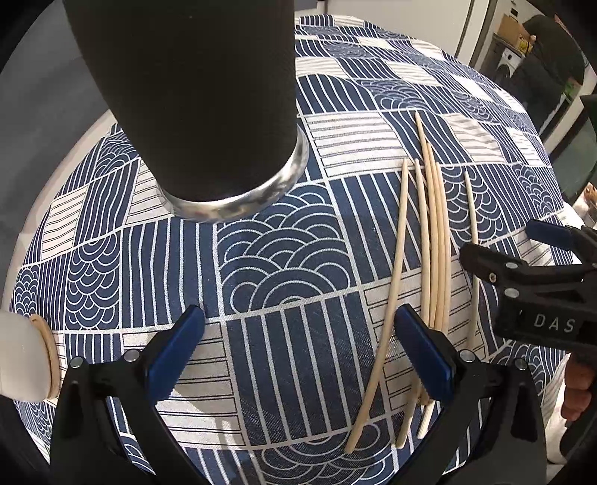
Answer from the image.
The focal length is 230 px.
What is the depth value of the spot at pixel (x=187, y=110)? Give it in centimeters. 7.2
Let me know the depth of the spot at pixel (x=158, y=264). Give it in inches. 4.9
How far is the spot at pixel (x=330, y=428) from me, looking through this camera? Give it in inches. 3.5
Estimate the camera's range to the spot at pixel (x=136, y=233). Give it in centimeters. 13.3
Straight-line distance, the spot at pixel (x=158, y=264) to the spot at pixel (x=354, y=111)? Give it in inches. 7.9
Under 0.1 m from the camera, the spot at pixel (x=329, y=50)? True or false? false
